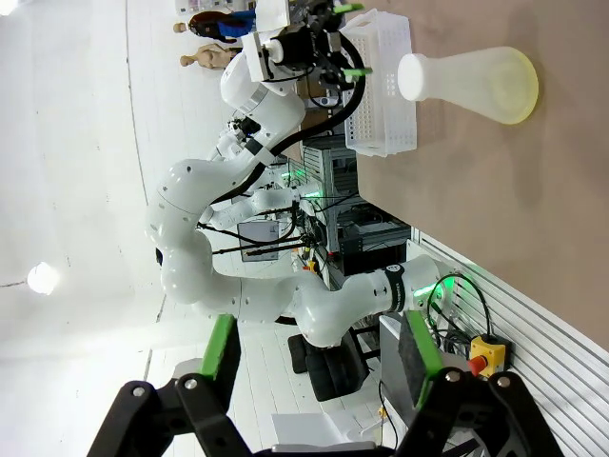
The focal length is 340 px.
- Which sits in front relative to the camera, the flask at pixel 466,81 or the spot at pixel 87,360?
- the flask at pixel 466,81
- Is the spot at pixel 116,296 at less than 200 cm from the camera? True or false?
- false
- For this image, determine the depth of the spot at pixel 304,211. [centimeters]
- 199.3 cm
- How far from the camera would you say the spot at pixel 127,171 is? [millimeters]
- 4050 mm
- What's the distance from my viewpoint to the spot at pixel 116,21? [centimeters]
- 349.0 cm
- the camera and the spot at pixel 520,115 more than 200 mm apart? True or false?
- true
